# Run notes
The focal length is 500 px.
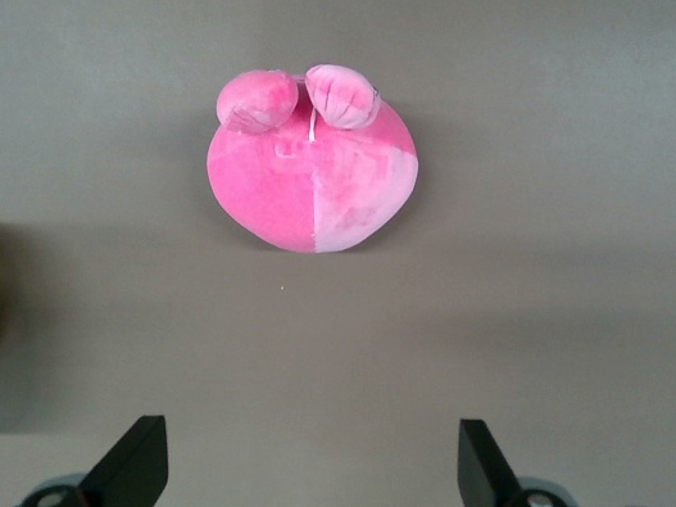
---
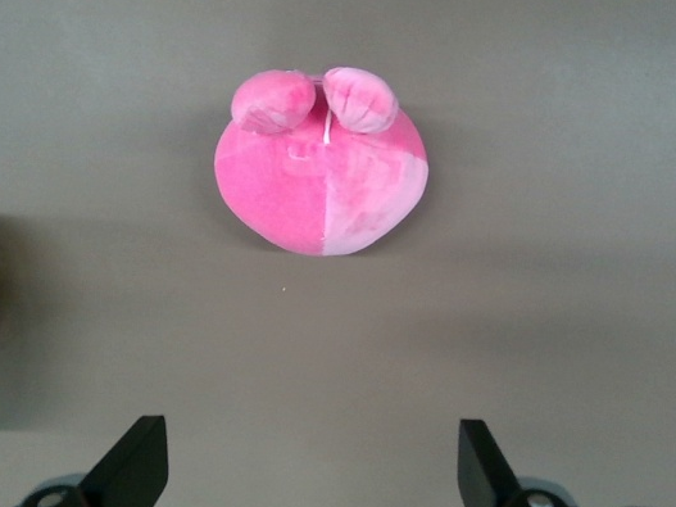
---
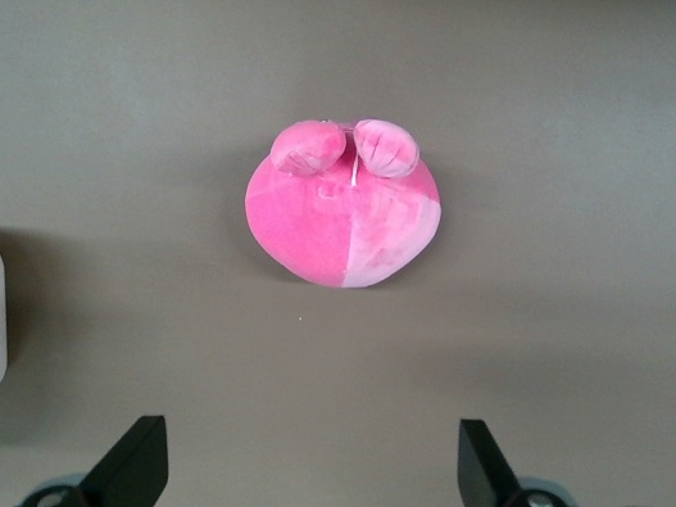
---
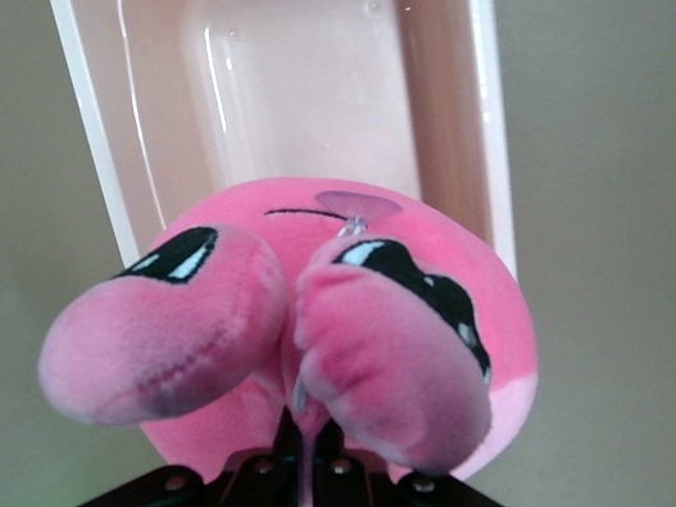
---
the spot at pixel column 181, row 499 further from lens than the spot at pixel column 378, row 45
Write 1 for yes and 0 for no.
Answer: 0
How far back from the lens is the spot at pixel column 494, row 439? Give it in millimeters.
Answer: 188
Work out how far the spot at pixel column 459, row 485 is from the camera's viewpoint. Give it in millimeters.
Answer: 109
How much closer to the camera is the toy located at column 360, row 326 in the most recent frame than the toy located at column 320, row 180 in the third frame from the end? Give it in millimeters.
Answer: 268
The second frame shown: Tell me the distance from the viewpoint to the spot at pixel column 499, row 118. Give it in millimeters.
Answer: 496
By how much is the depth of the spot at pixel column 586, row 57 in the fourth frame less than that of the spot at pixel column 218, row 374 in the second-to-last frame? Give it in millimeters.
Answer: 204
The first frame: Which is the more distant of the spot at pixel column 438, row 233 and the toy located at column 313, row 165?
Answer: spot at pixel column 438, row 233
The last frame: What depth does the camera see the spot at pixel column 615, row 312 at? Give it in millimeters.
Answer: 433
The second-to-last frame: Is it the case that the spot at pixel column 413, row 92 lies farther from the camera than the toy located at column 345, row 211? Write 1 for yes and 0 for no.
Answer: 1
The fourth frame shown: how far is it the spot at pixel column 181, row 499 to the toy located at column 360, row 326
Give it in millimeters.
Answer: 54
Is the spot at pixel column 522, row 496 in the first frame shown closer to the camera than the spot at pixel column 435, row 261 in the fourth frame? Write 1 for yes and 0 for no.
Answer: 1
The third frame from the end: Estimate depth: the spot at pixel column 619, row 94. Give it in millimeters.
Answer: 488
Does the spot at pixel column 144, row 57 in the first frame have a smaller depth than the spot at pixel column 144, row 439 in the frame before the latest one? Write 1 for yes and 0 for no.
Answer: 0
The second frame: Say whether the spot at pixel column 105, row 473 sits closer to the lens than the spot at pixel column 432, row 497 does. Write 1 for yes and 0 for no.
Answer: 1
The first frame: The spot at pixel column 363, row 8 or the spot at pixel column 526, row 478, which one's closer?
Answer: spot at pixel column 363, row 8
